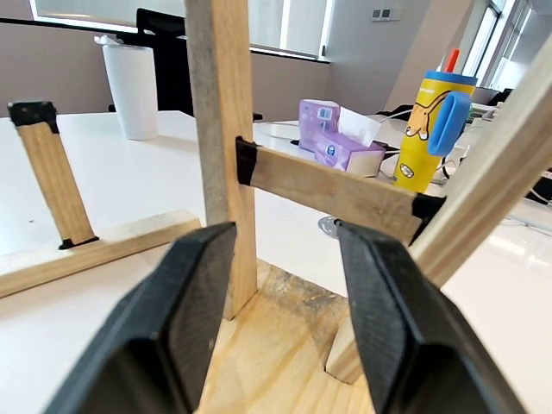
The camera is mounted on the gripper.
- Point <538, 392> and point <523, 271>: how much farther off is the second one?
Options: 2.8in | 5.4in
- 5.4in
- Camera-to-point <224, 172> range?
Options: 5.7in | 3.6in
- 5.7in
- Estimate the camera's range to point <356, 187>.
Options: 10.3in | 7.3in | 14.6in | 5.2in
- 5.2in
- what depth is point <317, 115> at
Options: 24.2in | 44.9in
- 24.2in
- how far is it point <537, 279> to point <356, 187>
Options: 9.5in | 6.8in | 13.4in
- 13.4in
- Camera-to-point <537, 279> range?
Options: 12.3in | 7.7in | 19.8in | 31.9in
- 12.3in
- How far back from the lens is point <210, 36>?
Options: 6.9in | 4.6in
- 4.6in
